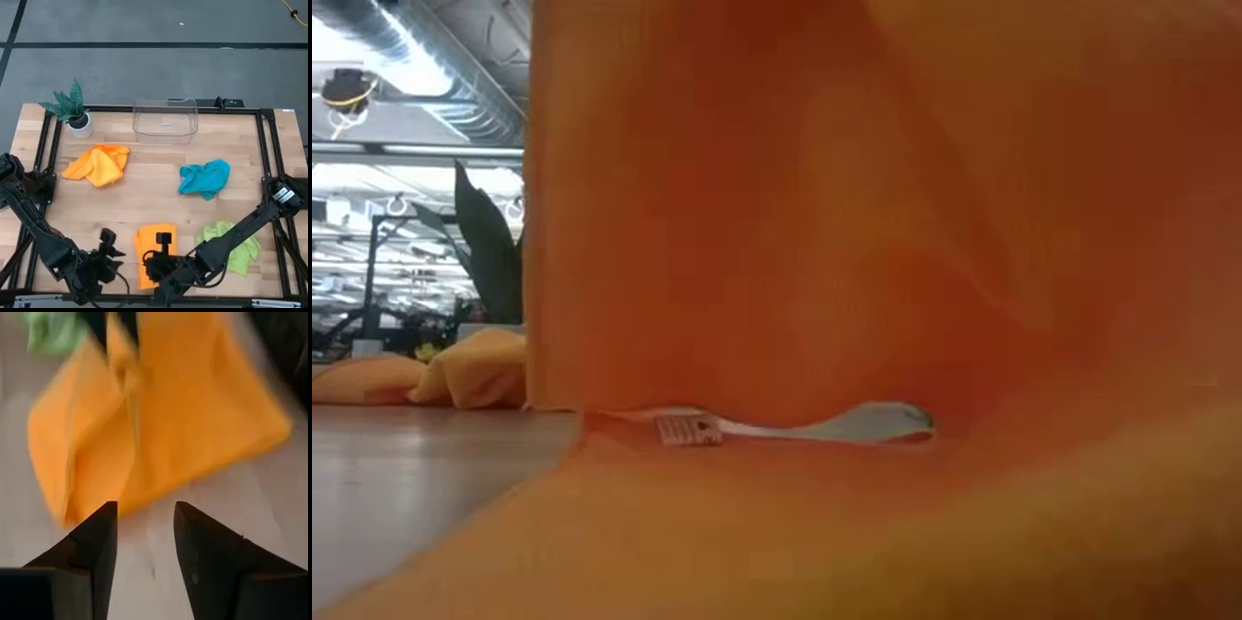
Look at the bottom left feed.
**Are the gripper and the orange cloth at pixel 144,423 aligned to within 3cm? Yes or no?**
Yes

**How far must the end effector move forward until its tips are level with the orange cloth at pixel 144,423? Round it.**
Close to 0.15m.

